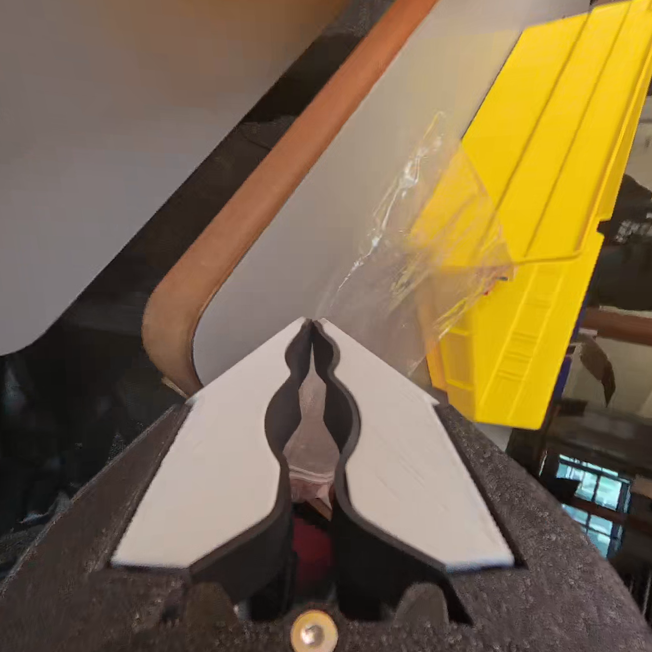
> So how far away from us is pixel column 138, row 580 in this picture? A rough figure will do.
roughly 6 cm
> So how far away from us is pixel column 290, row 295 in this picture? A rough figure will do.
roughly 19 cm
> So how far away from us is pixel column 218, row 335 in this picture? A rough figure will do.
roughly 16 cm
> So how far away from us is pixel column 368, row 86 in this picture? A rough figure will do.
roughly 21 cm
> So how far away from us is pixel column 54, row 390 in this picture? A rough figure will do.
roughly 55 cm
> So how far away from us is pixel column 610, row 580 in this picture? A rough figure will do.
roughly 6 cm
